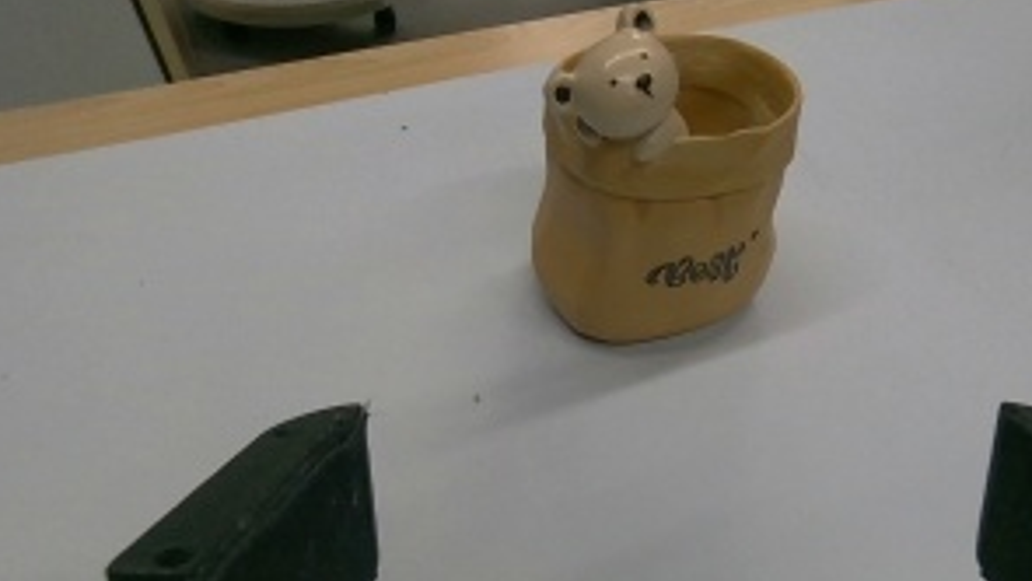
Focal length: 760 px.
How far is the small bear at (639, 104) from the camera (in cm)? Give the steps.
Physical size ≈ 3.2 cm
Endpoints: (592, 51), (674, 142)
Size in pixels = √((674 − 592)² + (142 − 51)²) = 122 px
Distance = focal length × physical size ÷ size in pixels = 760 × 3.2 ÷ 122 = 19.9 cm
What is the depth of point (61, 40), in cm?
111.6
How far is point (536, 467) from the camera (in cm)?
23.0
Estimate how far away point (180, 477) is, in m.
0.224
